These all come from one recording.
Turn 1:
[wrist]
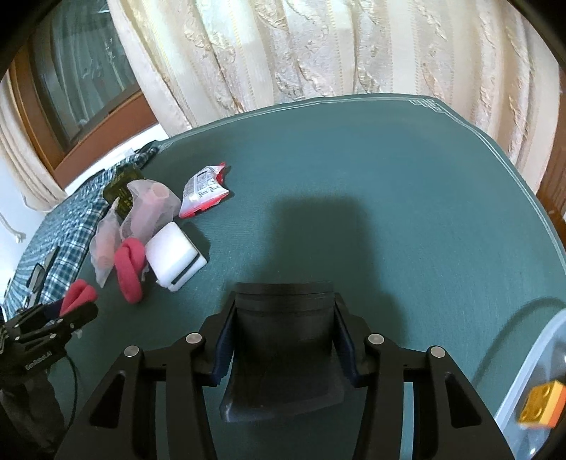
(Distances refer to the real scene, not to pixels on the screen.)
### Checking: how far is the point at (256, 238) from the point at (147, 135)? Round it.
58 cm

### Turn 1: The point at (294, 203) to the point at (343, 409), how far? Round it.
19 cm

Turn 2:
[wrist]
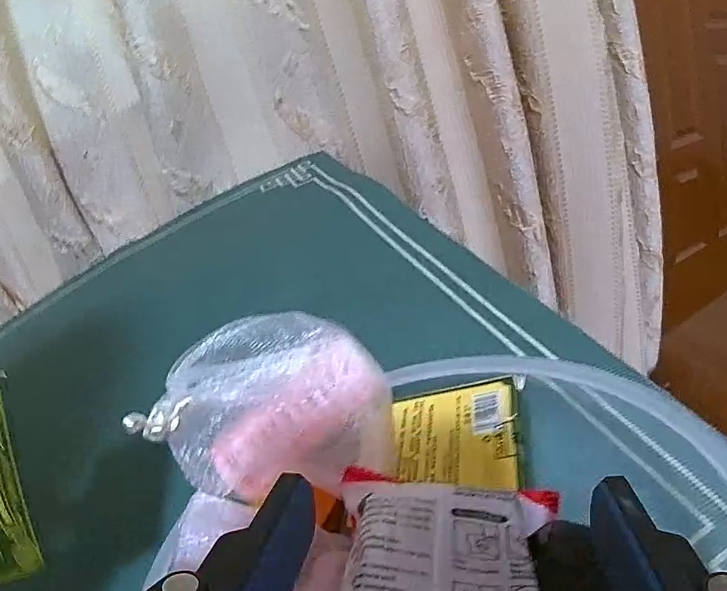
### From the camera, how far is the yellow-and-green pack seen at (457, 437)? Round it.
18 cm

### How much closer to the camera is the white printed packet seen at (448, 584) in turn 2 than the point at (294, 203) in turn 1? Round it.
12 cm

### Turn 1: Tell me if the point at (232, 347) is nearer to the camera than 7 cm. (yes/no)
No

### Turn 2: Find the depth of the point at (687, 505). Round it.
15 cm

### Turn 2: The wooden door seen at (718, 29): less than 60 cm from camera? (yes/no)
No

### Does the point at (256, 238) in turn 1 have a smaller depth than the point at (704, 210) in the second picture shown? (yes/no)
Yes

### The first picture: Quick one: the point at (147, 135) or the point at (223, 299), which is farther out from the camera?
The point at (147, 135)

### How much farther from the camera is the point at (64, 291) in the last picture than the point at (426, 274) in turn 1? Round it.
49 cm

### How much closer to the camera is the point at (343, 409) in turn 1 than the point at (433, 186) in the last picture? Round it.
59 cm

